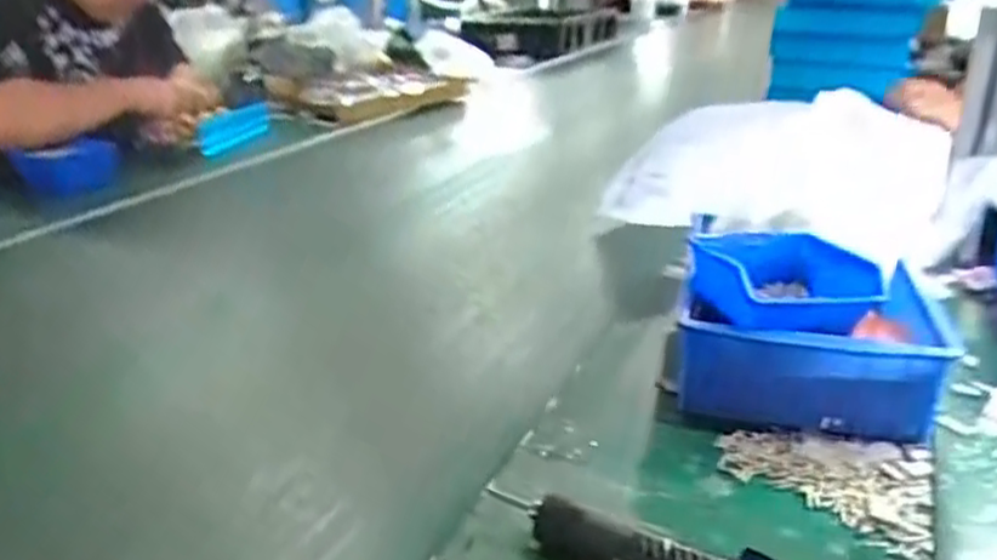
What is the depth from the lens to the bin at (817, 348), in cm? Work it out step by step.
Edge pixels: (679, 347), (964, 347)
True span across the view ≈ 23.6 cm
Span in pixels = 964 - 679 = 285 px
Focal length ≈ 820 px
Distance = focal length * true span / span in pixels = 820 * 23.6 / 285 = 67.9 cm
